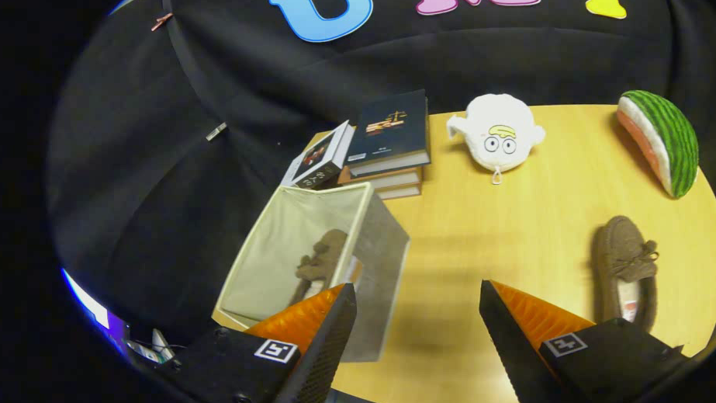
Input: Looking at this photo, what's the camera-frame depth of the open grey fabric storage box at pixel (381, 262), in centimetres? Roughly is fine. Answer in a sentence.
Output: The distance between the lens and the open grey fabric storage box at pixel (381, 262) is 35 centimetres.
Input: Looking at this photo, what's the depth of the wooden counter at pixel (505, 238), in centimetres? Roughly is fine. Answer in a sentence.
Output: The distance between the lens and the wooden counter at pixel (505, 238) is 36 centimetres.
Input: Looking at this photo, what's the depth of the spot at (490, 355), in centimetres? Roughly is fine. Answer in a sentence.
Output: The distance between the lens and the spot at (490, 355) is 25 centimetres.
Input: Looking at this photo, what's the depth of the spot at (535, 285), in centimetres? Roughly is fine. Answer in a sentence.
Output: The distance between the lens and the spot at (535, 285) is 28 centimetres.
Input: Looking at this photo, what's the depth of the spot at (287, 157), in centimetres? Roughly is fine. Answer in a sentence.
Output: The distance between the lens and the spot at (287, 157) is 114 centimetres.
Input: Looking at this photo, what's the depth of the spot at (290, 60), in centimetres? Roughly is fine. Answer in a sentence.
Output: The distance between the lens and the spot at (290, 60) is 76 centimetres.
